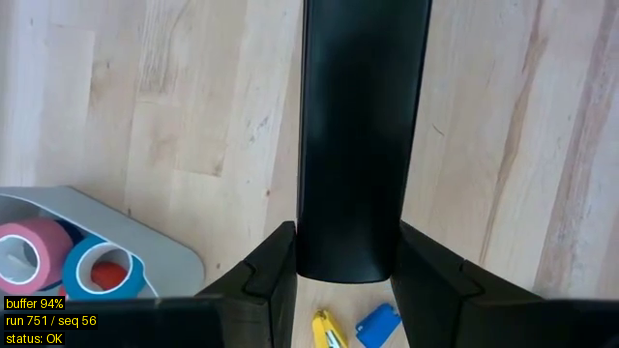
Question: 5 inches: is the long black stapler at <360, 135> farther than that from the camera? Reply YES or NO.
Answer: NO

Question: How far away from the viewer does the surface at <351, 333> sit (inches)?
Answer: 11.0

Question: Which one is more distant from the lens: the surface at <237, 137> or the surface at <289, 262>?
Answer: surface at <237, 137>

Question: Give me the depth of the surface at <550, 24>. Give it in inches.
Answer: 9.5

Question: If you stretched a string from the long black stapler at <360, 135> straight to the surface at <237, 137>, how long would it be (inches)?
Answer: 8.4

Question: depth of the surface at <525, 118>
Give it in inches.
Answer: 9.8

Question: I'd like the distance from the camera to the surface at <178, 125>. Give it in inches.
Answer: 11.2

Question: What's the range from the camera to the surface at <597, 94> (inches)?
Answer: 9.5

